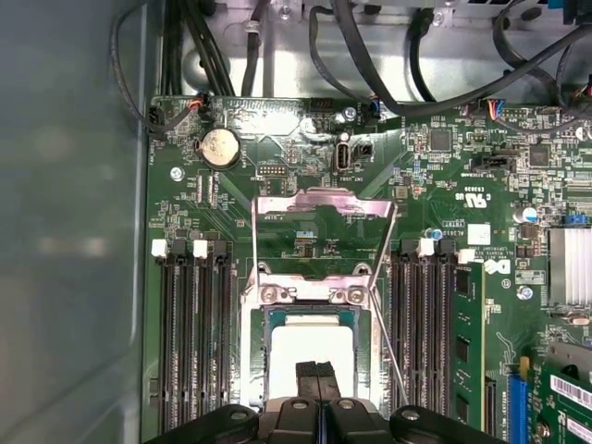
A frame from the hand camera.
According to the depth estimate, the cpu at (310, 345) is 191 millimeters from the camera.
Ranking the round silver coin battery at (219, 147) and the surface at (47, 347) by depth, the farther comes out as the round silver coin battery at (219, 147).
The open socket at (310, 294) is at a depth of 195 millimeters.
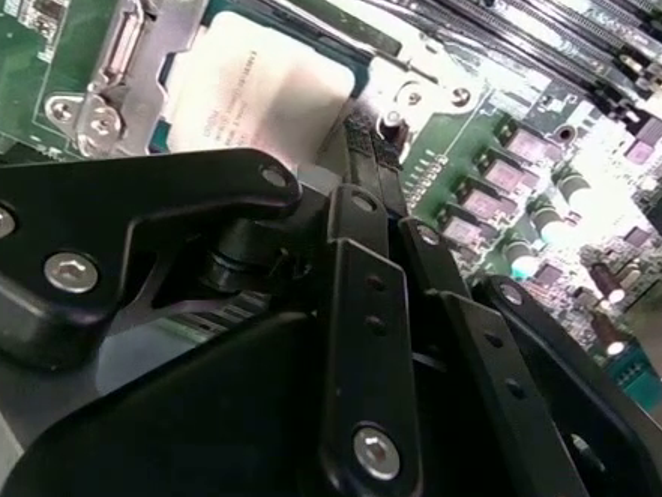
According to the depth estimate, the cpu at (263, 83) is 147 millimeters from the camera.
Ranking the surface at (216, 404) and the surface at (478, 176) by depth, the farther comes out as the surface at (478, 176).
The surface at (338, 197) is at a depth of 119 millimeters.
